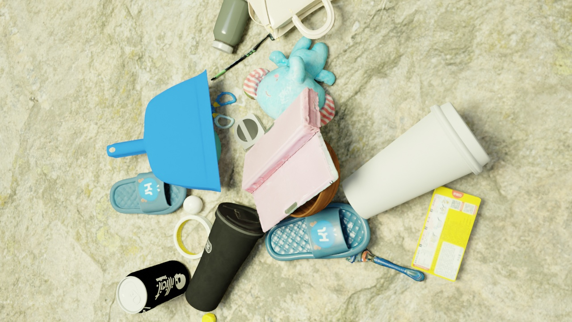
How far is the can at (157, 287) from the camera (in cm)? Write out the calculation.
Edges: (116, 298), (189, 274)
Actual size across the view: about 15.8 cm
Size in pixels = sqrt((189 - 116)^2 + (298 - 274)^2) = 77 px
Focal length: about 410 px
Distance = focal length * actual size / size in pixels = 410 * 15.8 / 77 = 84.1 cm
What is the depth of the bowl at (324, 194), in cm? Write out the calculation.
Edges: (329, 144), (295, 217)
Actual size across the view: about 14.4 cm
Size in pixels = sqrt((329 - 295)^2 + (217 - 144)^2) = 81 px
Distance = focal length * actual size / size in pixels = 410 * 14.4 / 81 = 72.9 cm
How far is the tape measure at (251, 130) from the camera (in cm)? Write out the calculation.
Edges: (236, 141), (260, 121)
Actual size across the view: about 6.5 cm
Size in pixels = sqrt((260 - 236)^2 + (141 - 121)^2) = 31 px
Distance = focal length * actual size / size in pixels = 410 * 6.5 / 31 = 86.0 cm
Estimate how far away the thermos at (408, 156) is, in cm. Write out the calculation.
Edges: (357, 213), (469, 127)
Actual size across the view: about 23.9 cm
Size in pixels = sqrt((469 - 357)^2 + (213 - 127)^2) = 141 px
Distance = focal length * actual size / size in pixels = 410 * 23.9 / 141 = 69.5 cm
